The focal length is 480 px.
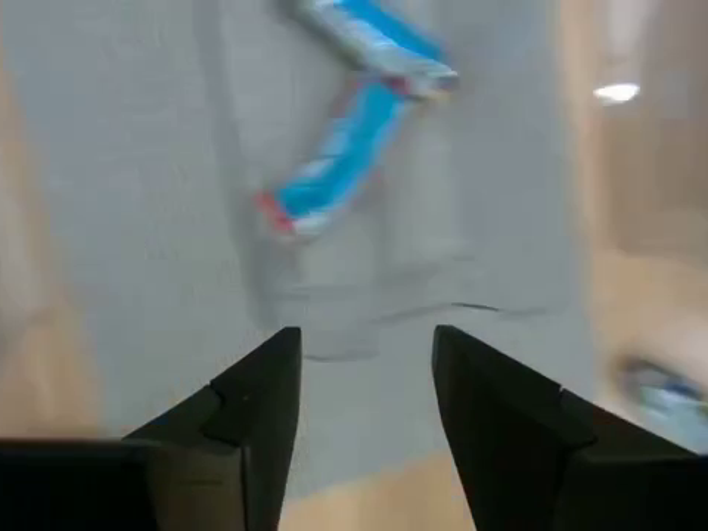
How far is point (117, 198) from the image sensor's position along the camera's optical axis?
0.948 feet

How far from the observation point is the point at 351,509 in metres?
0.340

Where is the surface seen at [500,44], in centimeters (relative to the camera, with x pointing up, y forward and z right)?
(16.3, 36.4, 10.8)

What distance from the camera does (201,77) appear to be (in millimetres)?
302

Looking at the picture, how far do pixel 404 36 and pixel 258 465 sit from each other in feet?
1.041

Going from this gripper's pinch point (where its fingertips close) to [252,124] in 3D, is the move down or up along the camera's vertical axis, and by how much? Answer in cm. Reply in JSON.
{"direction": "up", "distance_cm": 11.4}

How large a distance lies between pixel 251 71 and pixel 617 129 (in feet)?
0.952

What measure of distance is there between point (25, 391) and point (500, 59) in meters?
0.398

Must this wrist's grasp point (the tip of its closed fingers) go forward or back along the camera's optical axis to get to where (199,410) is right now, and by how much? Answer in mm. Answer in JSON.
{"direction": "back", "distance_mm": 43}

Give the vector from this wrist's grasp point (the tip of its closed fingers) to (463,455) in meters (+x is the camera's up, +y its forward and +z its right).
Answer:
(-0.015, -0.021, 0.019)

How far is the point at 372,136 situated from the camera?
0.319m

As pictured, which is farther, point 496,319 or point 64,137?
point 496,319

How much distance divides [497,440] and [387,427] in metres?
0.284

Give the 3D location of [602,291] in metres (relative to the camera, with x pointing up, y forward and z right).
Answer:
(-0.021, 0.400, 0.199)

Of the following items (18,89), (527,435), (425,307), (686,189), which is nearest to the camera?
(527,435)

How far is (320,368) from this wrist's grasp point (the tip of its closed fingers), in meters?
0.229

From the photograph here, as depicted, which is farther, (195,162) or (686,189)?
(686,189)

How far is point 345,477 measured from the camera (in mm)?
338

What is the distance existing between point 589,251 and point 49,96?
401 millimetres

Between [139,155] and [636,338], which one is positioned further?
[636,338]

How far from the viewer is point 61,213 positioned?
0.279m

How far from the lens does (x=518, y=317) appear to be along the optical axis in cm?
37.7

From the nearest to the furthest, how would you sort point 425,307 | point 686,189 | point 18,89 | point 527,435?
point 527,435 → point 18,89 → point 425,307 → point 686,189

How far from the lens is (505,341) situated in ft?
1.228

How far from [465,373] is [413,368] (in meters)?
0.272

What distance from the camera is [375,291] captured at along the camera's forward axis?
34.3cm

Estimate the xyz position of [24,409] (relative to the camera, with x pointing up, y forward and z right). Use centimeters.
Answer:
(-8.9, 27.7, -20.5)
